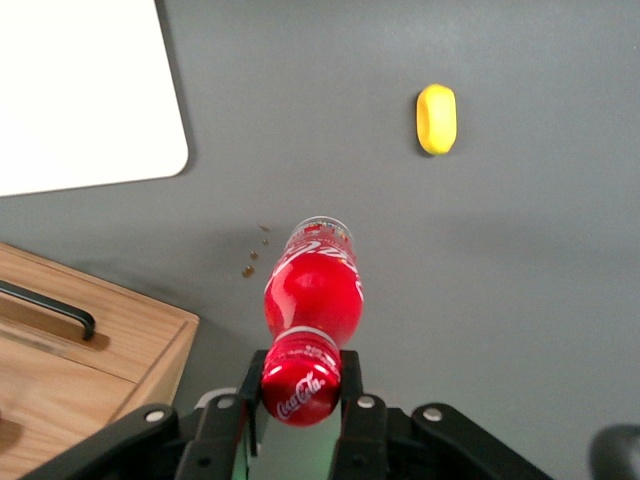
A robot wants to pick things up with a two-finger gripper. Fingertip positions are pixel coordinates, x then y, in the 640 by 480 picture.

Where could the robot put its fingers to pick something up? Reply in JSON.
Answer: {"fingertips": [[411, 122], [458, 117]]}

